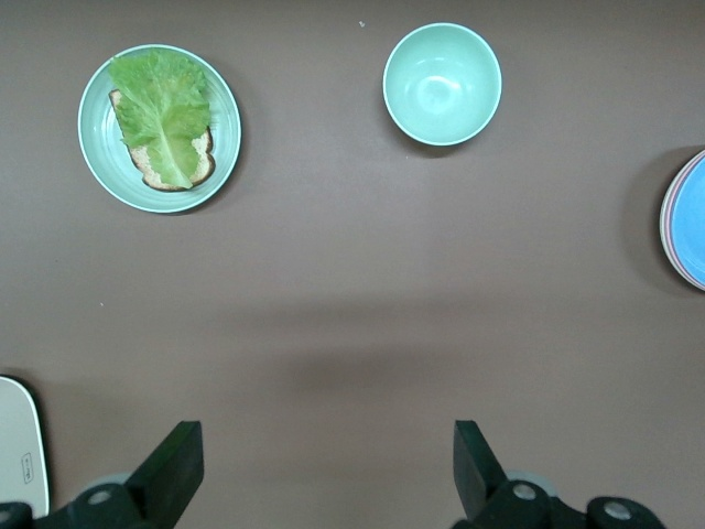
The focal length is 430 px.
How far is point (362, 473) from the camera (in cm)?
58.8
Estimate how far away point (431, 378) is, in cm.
57.2
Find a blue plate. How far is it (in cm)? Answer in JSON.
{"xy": [106, 154], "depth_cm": 53.4}
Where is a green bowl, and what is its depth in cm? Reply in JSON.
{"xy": [442, 83], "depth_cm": 52.7}
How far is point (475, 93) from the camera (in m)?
0.518
